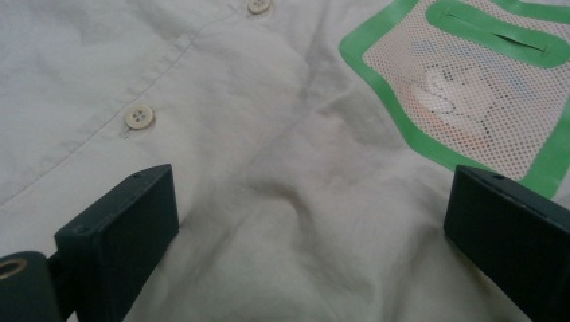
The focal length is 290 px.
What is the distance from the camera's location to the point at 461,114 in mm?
135

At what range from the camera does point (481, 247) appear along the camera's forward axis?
79 mm

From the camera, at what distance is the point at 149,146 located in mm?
137

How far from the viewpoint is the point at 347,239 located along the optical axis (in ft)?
0.302

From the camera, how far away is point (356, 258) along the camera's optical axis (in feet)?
0.293

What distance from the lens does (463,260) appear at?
0.090 meters

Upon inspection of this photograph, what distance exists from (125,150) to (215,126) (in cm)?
4.4

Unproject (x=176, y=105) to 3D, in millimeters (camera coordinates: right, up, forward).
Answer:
(-57, 29, 154)

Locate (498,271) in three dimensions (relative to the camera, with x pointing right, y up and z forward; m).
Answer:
(0.056, -0.029, 0.075)

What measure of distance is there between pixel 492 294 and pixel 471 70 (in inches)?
4.27

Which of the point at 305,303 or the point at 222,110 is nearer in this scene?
the point at 305,303

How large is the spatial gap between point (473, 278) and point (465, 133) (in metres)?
0.064

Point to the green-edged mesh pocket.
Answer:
[485,81]

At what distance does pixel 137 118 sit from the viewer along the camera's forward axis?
0.146 m

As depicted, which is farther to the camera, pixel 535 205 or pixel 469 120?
pixel 469 120

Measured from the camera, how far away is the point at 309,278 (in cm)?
9.1

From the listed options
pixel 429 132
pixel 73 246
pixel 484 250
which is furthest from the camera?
pixel 429 132

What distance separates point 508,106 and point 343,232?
10.7 centimetres
